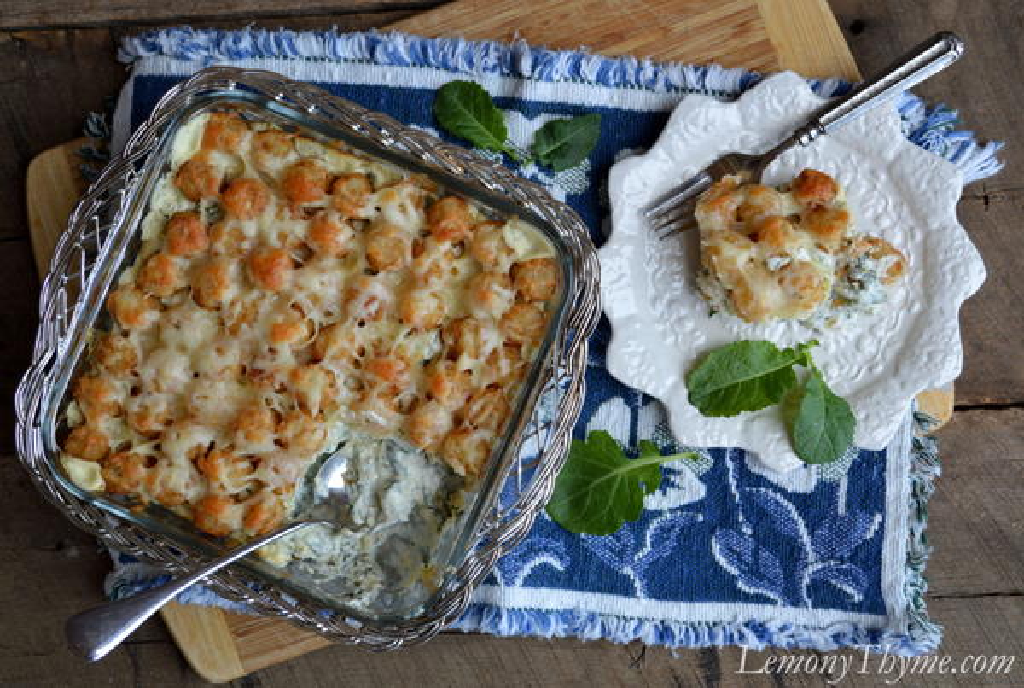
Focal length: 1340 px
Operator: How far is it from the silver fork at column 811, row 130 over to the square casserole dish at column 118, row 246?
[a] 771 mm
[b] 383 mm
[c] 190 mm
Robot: b
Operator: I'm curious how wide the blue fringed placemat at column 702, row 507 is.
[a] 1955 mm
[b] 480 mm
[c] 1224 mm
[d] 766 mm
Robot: b
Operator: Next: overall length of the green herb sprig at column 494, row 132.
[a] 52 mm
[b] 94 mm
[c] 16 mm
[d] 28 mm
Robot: b
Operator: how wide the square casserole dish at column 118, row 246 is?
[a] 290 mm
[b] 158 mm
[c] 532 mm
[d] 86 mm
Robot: a
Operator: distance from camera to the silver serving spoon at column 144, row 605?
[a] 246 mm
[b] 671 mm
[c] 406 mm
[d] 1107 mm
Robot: b
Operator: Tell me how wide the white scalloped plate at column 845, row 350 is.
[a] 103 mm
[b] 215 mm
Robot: b
